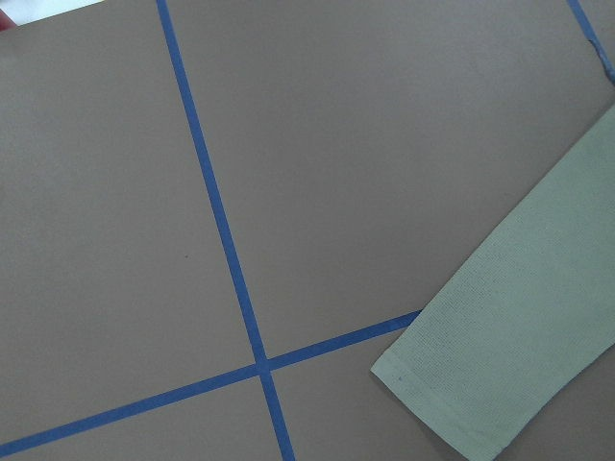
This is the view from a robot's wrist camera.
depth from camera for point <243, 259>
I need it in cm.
40
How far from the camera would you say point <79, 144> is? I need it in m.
0.43
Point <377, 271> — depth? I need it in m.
0.40
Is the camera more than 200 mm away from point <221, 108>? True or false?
True.
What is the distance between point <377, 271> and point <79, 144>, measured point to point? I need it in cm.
31
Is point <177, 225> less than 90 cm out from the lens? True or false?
True.
